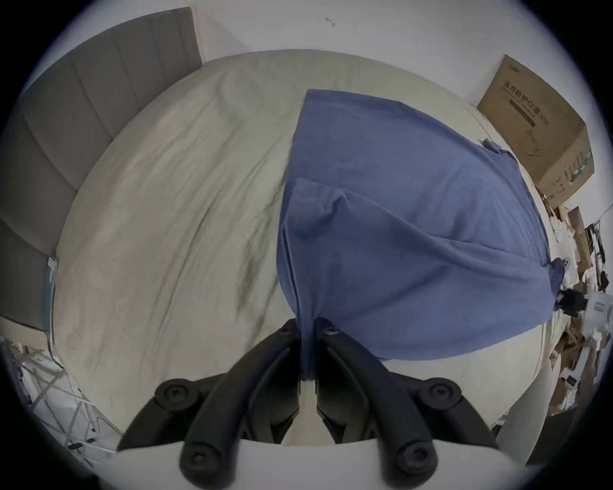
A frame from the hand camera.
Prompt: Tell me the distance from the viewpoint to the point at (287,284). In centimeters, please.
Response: The camera is 12.8 centimeters from the point at (287,284).

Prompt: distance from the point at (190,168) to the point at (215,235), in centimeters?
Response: It comes to 10.0 centimeters.

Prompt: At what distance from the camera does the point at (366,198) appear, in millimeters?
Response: Its depth is about 154 millimeters.

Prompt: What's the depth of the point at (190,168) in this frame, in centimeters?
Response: Close to 16.6 centimeters.

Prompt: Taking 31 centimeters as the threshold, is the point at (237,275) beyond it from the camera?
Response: no

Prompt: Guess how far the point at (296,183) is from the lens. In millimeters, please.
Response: About 160 millimeters.

